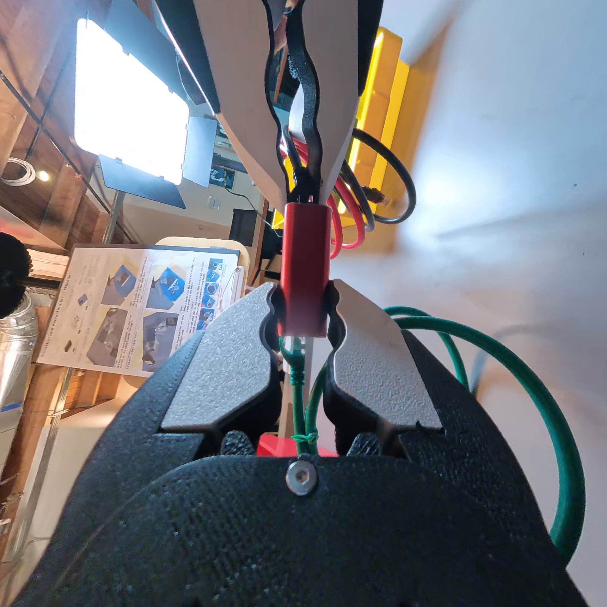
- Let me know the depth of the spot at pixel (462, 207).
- Approximately 20.6 cm.
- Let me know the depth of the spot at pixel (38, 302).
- Approximately 314.5 cm.
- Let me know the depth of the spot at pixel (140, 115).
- Approximately 56.7 cm.
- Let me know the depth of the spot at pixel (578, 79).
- Approximately 14.4 cm.
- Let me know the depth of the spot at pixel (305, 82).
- Approximately 12.3 cm.
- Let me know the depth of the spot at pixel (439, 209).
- Approximately 23.1 cm.
